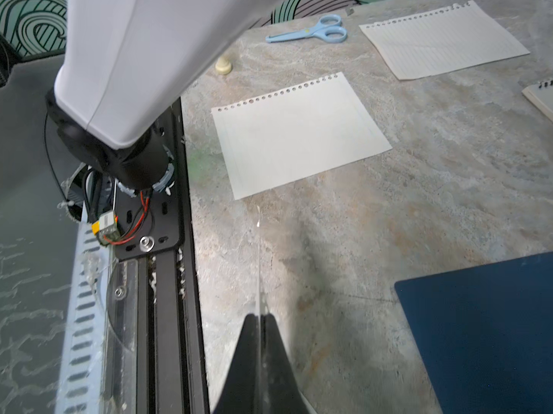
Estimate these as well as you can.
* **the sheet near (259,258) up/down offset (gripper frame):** 105mm down.
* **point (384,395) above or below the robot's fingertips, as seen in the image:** Below.
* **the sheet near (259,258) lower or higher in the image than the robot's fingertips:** Higher.
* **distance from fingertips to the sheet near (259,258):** 185mm.
